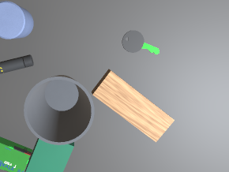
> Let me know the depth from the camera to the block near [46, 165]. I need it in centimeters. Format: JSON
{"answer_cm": 37.1}
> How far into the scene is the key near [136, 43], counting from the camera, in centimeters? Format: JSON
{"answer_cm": 42.2}
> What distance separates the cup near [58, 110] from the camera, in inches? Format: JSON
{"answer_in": 16.5}
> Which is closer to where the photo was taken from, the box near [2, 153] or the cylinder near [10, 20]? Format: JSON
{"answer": "cylinder"}
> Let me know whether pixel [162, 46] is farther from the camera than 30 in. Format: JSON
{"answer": false}
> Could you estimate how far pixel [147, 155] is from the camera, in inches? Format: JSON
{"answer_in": 17.7}
